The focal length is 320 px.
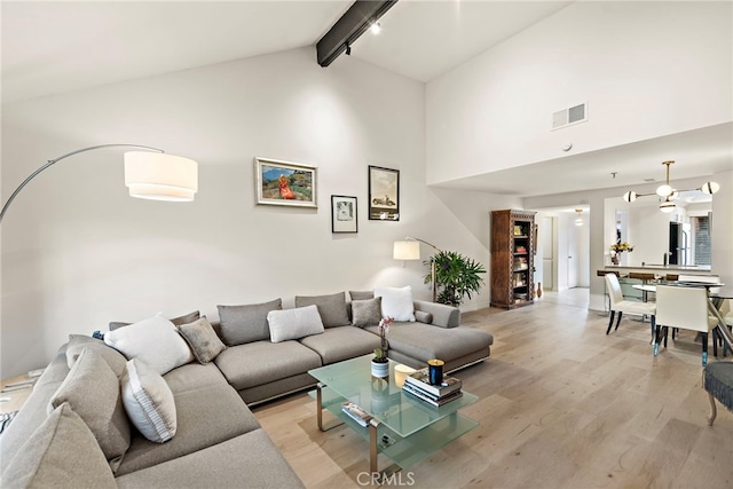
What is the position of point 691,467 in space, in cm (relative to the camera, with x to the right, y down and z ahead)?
(204, 140, 201)

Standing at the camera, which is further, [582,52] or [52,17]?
[582,52]

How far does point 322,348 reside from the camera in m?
3.15

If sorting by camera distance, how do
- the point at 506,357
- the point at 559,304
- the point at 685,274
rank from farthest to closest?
the point at 559,304 → the point at 685,274 → the point at 506,357

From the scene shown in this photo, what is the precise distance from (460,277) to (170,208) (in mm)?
4018

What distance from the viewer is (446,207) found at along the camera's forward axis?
5848mm

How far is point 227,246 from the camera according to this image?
11.8ft

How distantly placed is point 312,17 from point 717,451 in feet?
16.2

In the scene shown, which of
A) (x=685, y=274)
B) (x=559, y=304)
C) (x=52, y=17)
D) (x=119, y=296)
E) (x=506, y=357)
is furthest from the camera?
(x=559, y=304)

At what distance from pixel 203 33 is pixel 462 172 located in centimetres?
365

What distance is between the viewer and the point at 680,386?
3.08m

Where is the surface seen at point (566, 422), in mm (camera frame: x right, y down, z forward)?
(1570, 1395, 2512)

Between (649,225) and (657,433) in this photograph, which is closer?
(657,433)

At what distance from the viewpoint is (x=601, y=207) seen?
6035 mm

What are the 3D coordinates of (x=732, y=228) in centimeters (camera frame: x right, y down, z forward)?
(516, -23, 451)

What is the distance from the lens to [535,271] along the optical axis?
7.74 metres

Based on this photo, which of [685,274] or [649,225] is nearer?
[685,274]

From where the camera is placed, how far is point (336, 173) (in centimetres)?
446

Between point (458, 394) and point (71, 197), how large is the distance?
3608 millimetres

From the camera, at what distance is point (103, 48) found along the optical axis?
2365mm

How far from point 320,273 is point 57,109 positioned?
2991 millimetres

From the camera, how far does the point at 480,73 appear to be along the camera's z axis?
15.0 ft

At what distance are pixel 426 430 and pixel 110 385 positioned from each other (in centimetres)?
186
